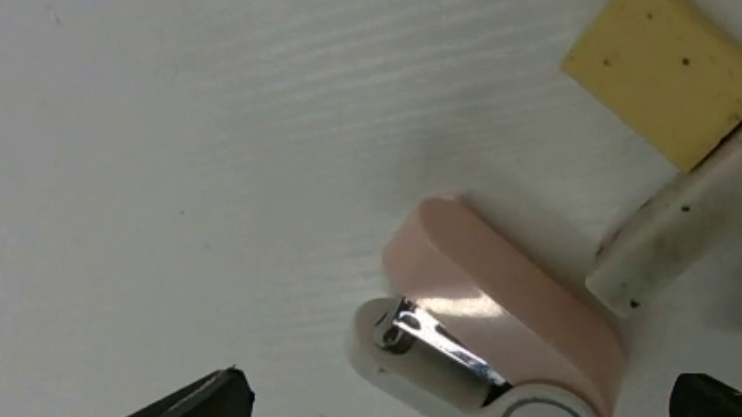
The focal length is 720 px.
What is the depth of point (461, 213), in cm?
16.1
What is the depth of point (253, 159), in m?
0.180
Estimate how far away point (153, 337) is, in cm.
22.5
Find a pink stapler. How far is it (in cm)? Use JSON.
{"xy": [490, 350], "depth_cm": 15.4}
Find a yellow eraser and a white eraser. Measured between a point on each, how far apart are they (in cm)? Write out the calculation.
Yellow eraser: at (666, 64), depth ≈ 12.7 cm
White eraser: at (717, 192), depth ≈ 12.8 cm
Difference across the image ≈ 2.4 cm
Depth difference = 12.8 - 12.7 = 0.1 cm
Straight-line distance = sqrt(difference across the image^2 + depth difference^2) = sqrt(2.4^2 + 0.1^2) = 2.4 cm
